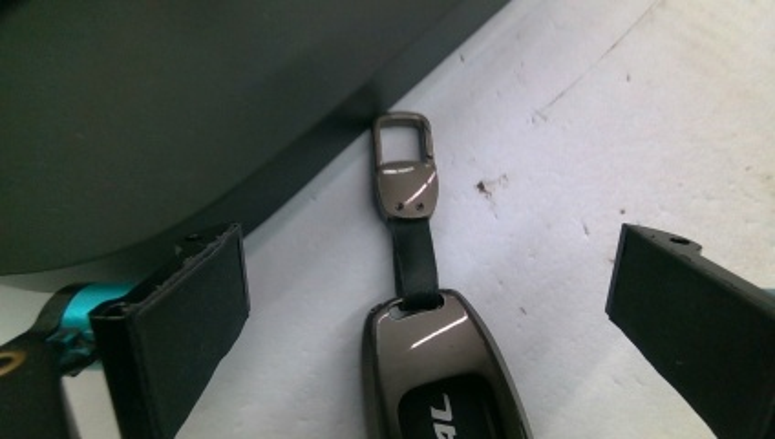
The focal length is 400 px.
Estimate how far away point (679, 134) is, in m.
0.16
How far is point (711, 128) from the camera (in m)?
0.16
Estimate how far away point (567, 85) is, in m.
0.16
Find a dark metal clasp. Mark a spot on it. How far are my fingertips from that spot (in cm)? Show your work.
Where the fingertips would meet: pixel (421, 245), depth ≈ 11.4 cm
Dark metal clasp: pixel (408, 180), depth ≈ 13.1 cm
Ahead = object depth - fingertip depth = 13.1 - 11.4 = 1.7 cm
Right of the fingertips ≈ -0.3 cm
Down from the fingertips ≈ -2.0 cm
Straight-line distance = sqrt(ahead^2 + right^2 + down^2) = sqrt(1.7^2 + (-0.3)^2 + (-2.0)^2) = 2.6 cm
